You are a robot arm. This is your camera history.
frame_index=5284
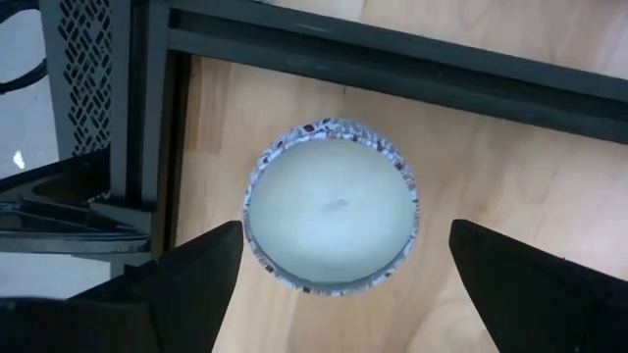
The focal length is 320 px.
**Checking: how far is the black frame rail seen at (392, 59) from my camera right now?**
4.4 inches

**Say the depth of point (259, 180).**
4.4 inches

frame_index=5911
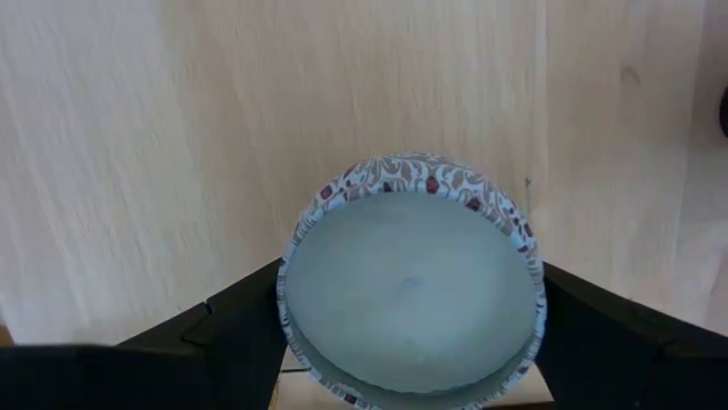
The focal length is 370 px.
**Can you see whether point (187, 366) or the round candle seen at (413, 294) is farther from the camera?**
The round candle seen at (413, 294)

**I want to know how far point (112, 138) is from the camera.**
4.5 inches

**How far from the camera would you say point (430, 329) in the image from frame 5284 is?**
6.4 inches

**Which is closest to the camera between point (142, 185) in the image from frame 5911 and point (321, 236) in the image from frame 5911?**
Point (321, 236) in the image from frame 5911

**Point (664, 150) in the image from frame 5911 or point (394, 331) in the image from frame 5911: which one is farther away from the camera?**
Point (664, 150) in the image from frame 5911

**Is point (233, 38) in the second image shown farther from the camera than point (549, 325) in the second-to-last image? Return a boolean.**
True

